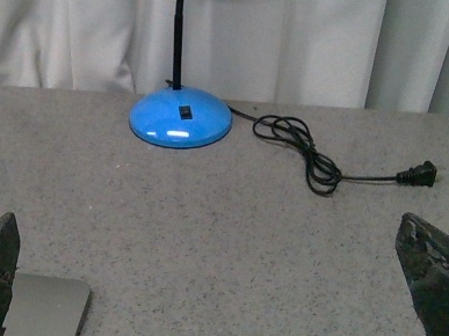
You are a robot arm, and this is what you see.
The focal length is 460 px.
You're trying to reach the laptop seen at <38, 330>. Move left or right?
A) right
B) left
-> B)
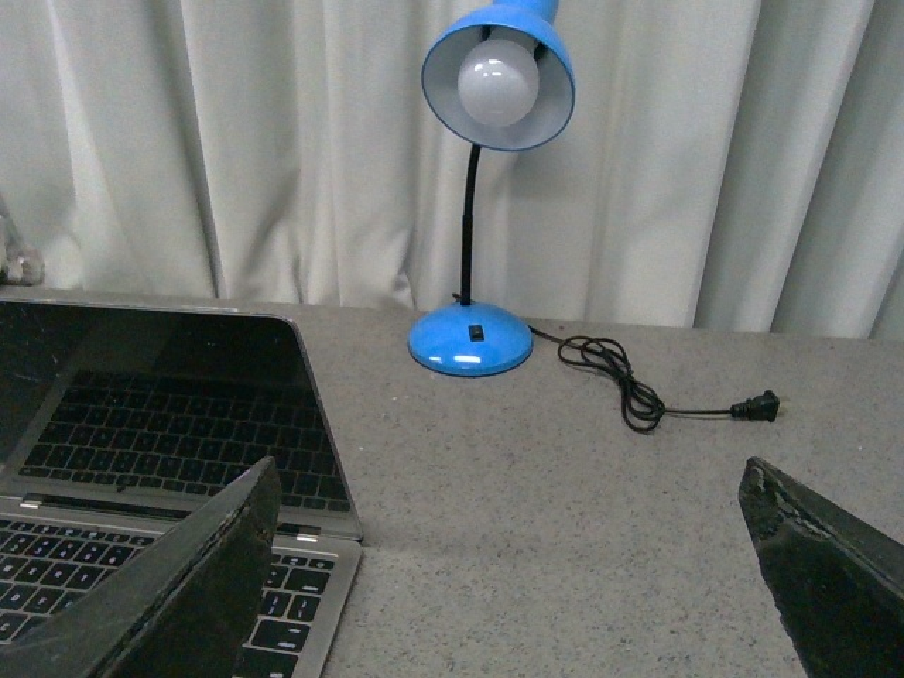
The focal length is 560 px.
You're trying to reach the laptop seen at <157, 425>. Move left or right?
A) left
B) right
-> A)
